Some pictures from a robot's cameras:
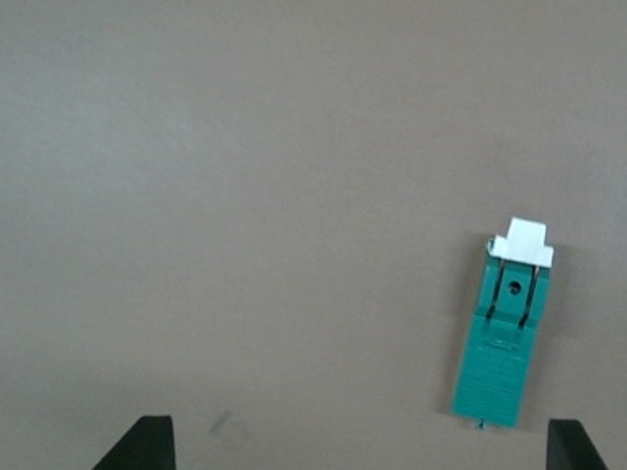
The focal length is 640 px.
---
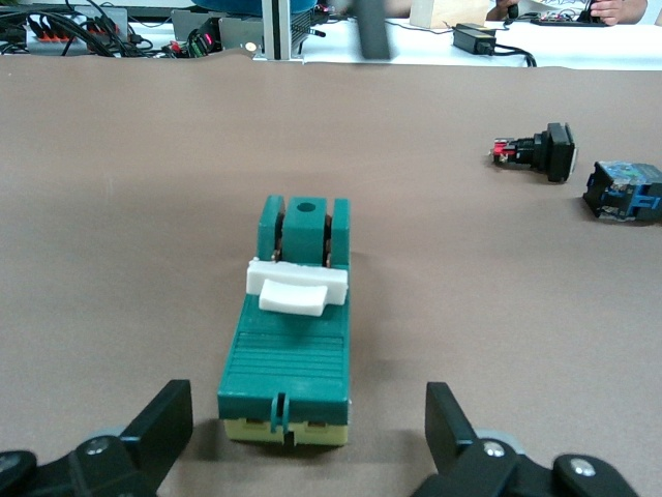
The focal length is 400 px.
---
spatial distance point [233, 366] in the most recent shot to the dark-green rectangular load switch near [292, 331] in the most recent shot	2.5 centimeters
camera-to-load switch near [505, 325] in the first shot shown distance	40.4 centimeters
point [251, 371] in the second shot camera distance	13.8 centimeters
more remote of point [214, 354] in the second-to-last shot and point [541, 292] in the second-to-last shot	point [214, 354] in the second-to-last shot
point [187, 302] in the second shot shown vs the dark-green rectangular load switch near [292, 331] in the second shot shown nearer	the dark-green rectangular load switch near [292, 331] in the second shot shown
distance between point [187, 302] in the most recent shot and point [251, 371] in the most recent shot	8.2 centimeters
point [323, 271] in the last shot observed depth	16.3 centimeters
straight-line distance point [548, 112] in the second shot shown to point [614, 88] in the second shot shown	18.7 centimeters
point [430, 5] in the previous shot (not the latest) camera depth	46.6 centimeters
